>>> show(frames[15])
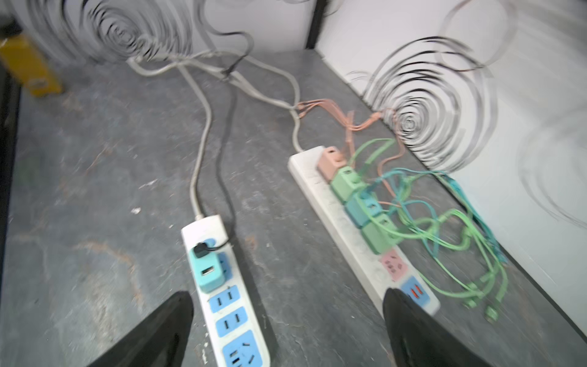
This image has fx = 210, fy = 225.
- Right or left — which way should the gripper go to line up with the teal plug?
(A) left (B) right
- (A)
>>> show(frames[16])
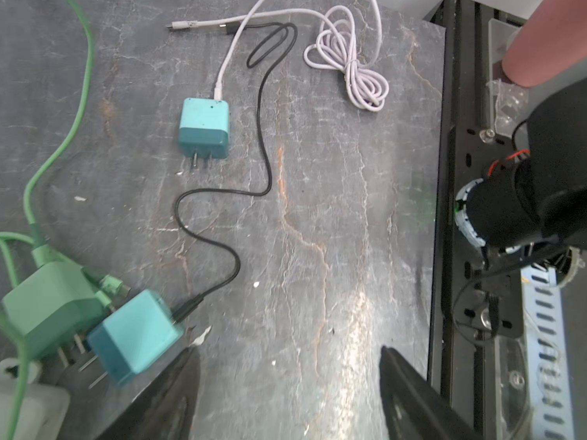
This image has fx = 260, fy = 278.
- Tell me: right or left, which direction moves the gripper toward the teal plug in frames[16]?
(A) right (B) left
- (B)
